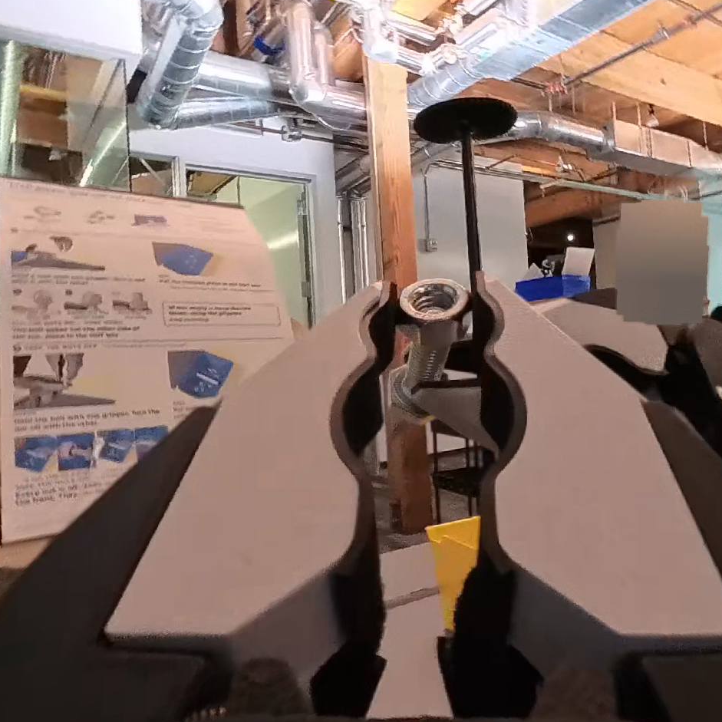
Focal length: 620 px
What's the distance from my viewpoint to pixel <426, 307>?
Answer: 5.8 inches
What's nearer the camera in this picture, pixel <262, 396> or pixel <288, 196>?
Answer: pixel <262, 396>
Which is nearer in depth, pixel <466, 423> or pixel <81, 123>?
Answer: pixel <466, 423>
